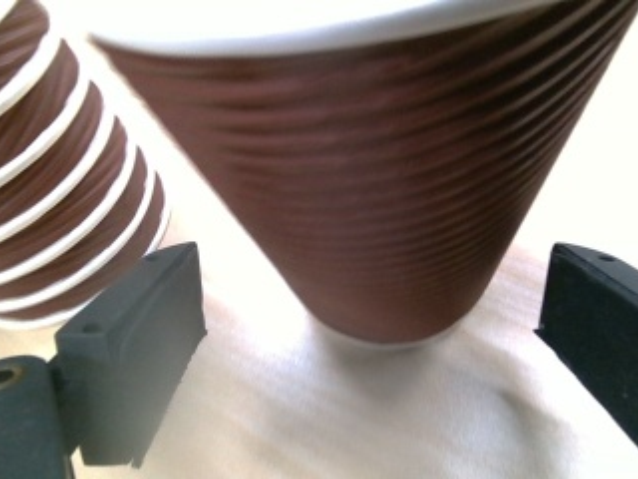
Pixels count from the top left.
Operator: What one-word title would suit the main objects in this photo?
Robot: Cups
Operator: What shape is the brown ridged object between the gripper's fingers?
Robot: A cone tapering downward
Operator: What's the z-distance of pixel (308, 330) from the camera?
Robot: Depth: 14.1 cm.
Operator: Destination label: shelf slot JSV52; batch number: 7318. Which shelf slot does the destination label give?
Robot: The label gives shelf slot JSV52.
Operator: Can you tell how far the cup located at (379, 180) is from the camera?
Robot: 5.7 cm from the camera.
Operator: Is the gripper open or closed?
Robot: It is open.
